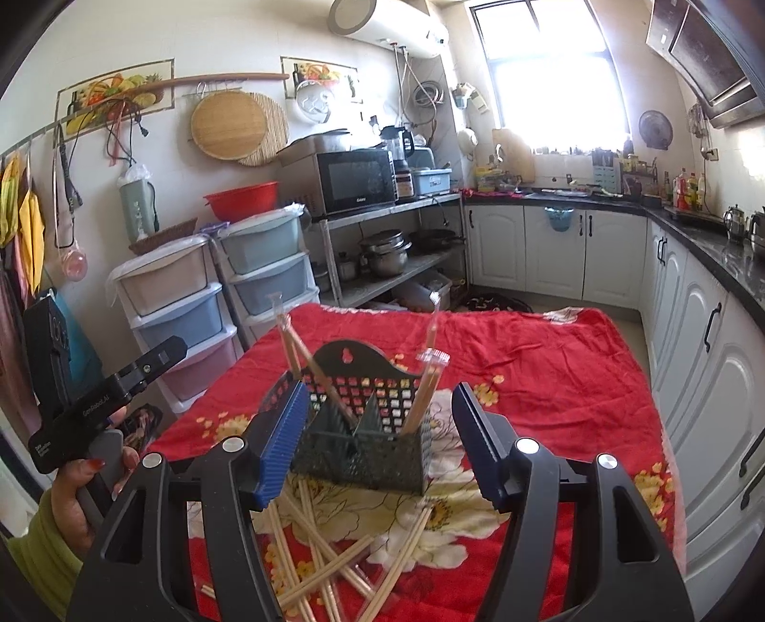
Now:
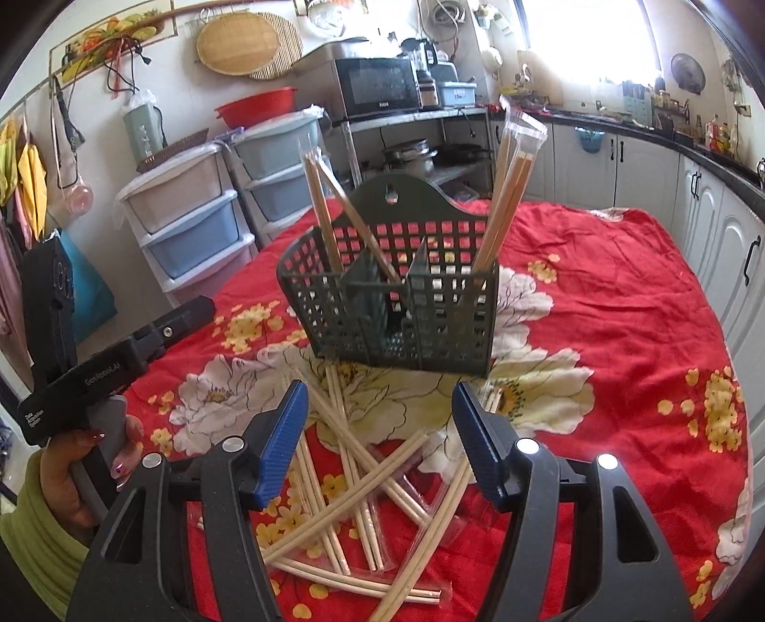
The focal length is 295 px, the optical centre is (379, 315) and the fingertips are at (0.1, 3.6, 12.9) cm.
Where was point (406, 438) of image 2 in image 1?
[358, 539]
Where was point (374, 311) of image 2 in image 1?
[335, 443]
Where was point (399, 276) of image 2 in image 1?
[355, 416]
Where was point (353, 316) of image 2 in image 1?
[318, 450]
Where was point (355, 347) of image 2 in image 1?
[322, 467]
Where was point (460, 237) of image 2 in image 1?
[403, 390]
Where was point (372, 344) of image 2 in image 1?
[334, 467]
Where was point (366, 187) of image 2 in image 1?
[328, 346]
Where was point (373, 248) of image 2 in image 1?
[334, 397]
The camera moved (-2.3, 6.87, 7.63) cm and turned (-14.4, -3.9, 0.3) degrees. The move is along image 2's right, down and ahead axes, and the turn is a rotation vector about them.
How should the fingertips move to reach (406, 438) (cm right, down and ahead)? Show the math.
Match in image 1: (358, 539)
Lens distortion: too large to triangulate
Depth ≈ 20.9 cm
Right of the camera ≈ 2.0 cm
Down from the camera ≈ 9.4 cm
From the fingertips = (right, down, depth) - fingertips = (2.0, 9.4, 20.9) - (0.1, 3.6, 12.9) = (1.9, 5.8, 8.0) cm
Between the fingers? no
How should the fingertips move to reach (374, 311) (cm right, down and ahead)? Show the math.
Match in image 1: (335, 443)
Lens distortion: too large to triangulate
Depth ≈ 23.9 cm
Right of the camera = (x - centre x) * depth / focal length = (374 - 379) * 23.9 / 295 = -0.4 cm
Down from the camera = (y - centre y) * depth / focal length = (311 - 315) * 23.9 / 295 = -0.3 cm
From the fingertips = (right, down, depth) - fingertips = (-0.4, -0.3, 23.9) - (0.1, 3.6, 12.9) = (-0.5, -3.9, 11.0) cm
Between the fingers? no
